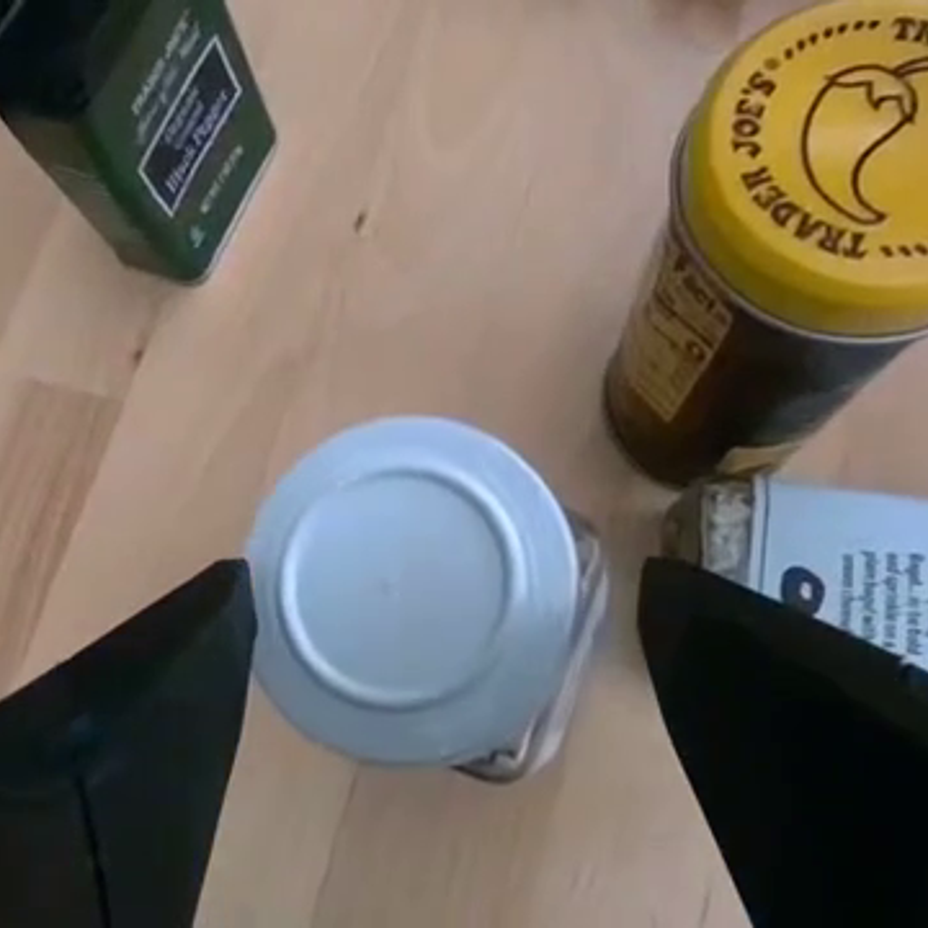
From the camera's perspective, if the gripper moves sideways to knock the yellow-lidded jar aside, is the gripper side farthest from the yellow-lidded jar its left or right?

left

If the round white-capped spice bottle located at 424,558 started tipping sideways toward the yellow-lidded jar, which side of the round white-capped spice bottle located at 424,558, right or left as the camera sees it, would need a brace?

right

